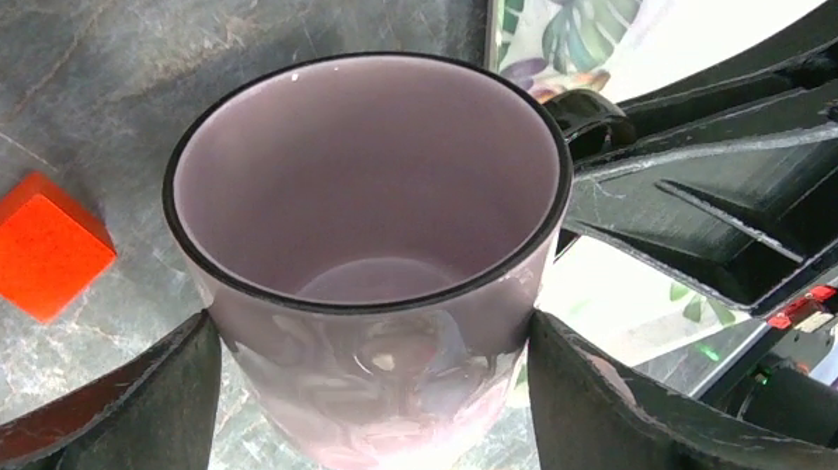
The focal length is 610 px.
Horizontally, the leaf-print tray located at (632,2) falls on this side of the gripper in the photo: right
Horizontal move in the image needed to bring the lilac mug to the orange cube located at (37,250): left.
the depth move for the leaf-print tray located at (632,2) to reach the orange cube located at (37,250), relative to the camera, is closer
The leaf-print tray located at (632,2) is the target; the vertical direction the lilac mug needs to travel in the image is up.
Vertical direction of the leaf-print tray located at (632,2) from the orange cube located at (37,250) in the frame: up
